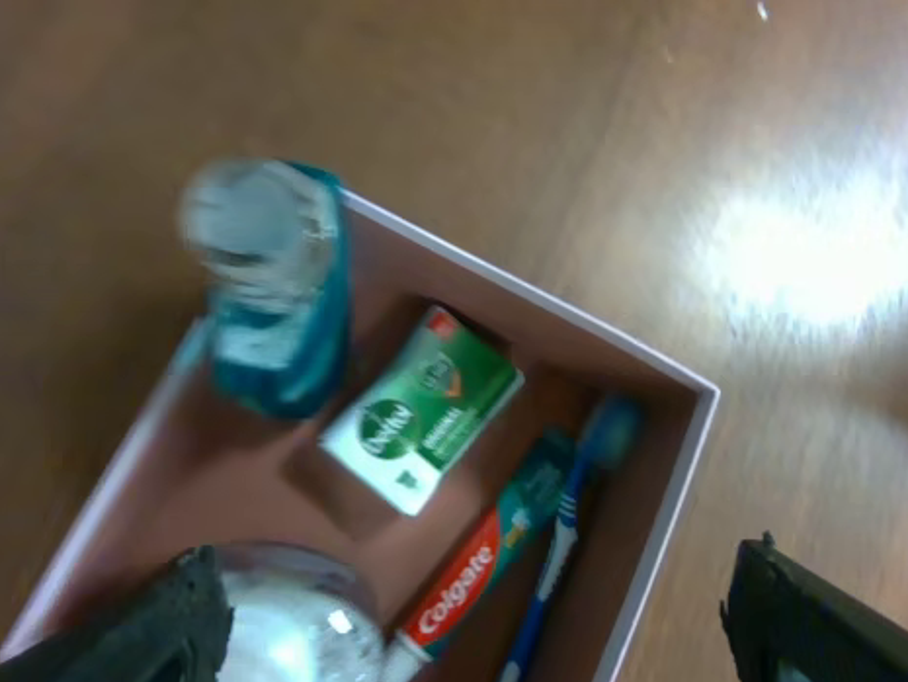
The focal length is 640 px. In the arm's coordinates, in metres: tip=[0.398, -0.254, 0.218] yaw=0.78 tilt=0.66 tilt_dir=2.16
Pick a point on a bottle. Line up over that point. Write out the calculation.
Bottle: at (260, 206)
Going straight down, the gripper lands at: (413, 508)
Error right in the image: about -0.045 m
Error up in the image: about 0.077 m
Image right, in the arm's axes = (cos(yaw), sin(yaw)) = (cos(0.78), sin(0.78)) = (0.711, 0.703)
Image up, in the arm's axes = (-sin(yaw), cos(yaw)) = (-0.703, 0.711)
Move = error right * image right + error up * image up = -0.045 * (0.711, 0.703) + 0.077 * (-0.703, 0.711) = (-0.086, 0.023) m
Target = tip + move = (0.398, -0.254) + (-0.086, 0.023) = (0.312, -0.231) m
Distance to move = sqrt((-0.086)^2 + 0.023^2) = 0.089 m
Lined up already (within 0.02 m)? 0.089 >= 0.02, so no
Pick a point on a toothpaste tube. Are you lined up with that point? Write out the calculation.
Toothpaste tube: at (522, 514)
Going straight down, the gripper lands at: (413, 508)
Error right in the image: about 0.054 m
Error up in the image: about -0.004 m
Image right, in the arm's axes = (cos(yaw), sin(yaw)) = (cos(0.78), sin(0.78)) = (0.711, 0.703)
Image up, in the arm's axes = (-sin(yaw), cos(yaw)) = (-0.703, 0.711)
Move = error right * image right + error up * image up = 0.054 * (0.711, 0.703) + (-0.004) * (-0.703, 0.711) = (0.041, 0.035) m
Target = tip + move = (0.398, -0.254) + (0.041, 0.035) = (0.439, -0.219) m
Distance to move = sqrt(0.041^2 + 0.035^2) = 0.054 m
Lined up (within 0.02 m)? 0.054 >= 0.02, so no
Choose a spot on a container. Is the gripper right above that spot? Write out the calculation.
Container: at (217, 477)
Going straight down, the gripper lands at: (413, 508)
Error right in the image: about -0.092 m
Error up in the image: about 0.012 m
Image right, in the arm's axes = (cos(yaw), sin(yaw)) = (cos(0.78), sin(0.78)) = (0.711, 0.703)
Image up, in the arm's axes = (-sin(yaw), cos(yaw)) = (-0.703, 0.711)
Move = error right * image right + error up * image up = -0.092 * (0.711, 0.703) + 0.012 * (-0.703, 0.711) = (-0.074, -0.056) m
Target = tip + move = (0.398, -0.254) + (-0.074, -0.056) = (0.324, -0.310) m
Distance to move = sqrt((-0.074)^2 + (-0.056)^2) = 0.093 m
Lined up (within 0.02 m)? 0.093 >= 0.02, so no
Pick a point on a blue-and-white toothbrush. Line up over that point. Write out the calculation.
Blue-and-white toothbrush: at (612, 426)
Going straight down, the gripper lands at: (413, 508)
Error right in the image: about 0.099 m
Error up in the image: about 0.040 m
Image right, in the arm's axes = (cos(yaw), sin(yaw)) = (cos(0.78), sin(0.78)) = (0.711, 0.703)
Image up, in the arm's axes = (-sin(yaw), cos(yaw)) = (-0.703, 0.711)
Move = error right * image right + error up * image up = 0.099 * (0.711, 0.703) + 0.040 * (-0.703, 0.711) = (0.042, 0.098) m
Target = tip + move = (0.398, -0.254) + (0.042, 0.098) = (0.440, -0.156) m
Distance to move = sqrt(0.042^2 + 0.098^2) = 0.107 m
Lined up already (within 0.02 m)? 0.107 >= 0.02, so no
